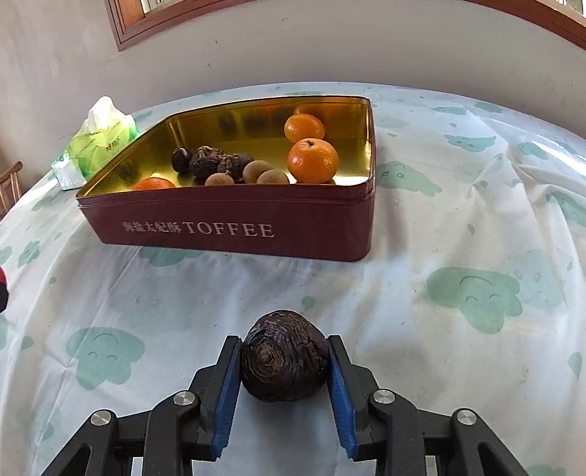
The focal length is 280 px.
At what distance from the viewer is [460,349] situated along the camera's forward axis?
0.114m

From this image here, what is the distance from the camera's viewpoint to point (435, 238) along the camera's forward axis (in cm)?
16.6

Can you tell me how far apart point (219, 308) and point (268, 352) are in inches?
2.33

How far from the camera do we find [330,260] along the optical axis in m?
0.167

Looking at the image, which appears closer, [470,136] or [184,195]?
[184,195]

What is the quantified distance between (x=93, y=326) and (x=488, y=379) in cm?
23.5

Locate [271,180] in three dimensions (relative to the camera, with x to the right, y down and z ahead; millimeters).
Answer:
(-16, -42, 206)

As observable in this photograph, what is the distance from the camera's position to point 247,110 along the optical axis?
0.291 meters

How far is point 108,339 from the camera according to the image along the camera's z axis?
0.465 feet

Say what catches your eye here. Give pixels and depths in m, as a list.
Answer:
- dark wrinkled fruit [284,356]: 0.099 m
- oranges [313,160]: 0.208 m

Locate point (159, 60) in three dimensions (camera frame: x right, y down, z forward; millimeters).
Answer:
(-388, -553, 666)

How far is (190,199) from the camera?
0.514 feet

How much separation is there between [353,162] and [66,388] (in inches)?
11.26

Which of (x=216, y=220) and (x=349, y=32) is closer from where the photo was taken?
(x=216, y=220)

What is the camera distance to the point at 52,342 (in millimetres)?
141

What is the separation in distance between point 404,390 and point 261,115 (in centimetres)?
28.7

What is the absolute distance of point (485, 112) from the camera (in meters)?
0.365

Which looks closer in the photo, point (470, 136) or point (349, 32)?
point (470, 136)
